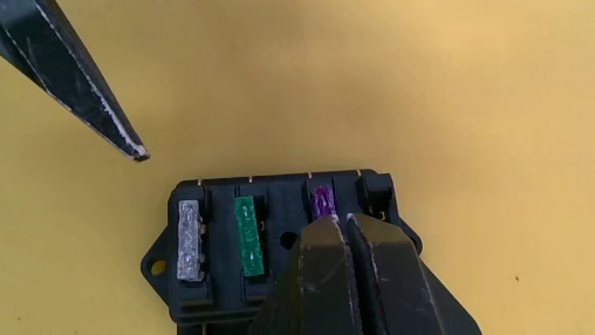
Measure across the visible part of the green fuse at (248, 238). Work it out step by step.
Actual size ≈ 2.3 cm
Edge pixels: (242, 196), (254, 275)
Size in pixels = √((254 - 242)² + (275 - 196)²) = 80 px
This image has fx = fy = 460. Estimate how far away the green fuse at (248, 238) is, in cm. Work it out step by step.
Distance = focal length · actual size / size in pixels = 460 · 2.3 / 80 = 13.2 cm
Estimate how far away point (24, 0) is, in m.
0.086
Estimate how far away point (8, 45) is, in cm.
8.7
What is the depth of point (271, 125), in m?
0.157
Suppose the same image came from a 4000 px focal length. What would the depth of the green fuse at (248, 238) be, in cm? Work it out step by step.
Distance = focal length · actual size / size in pixels = 4000 · 2.3 / 80 = 115.0 cm
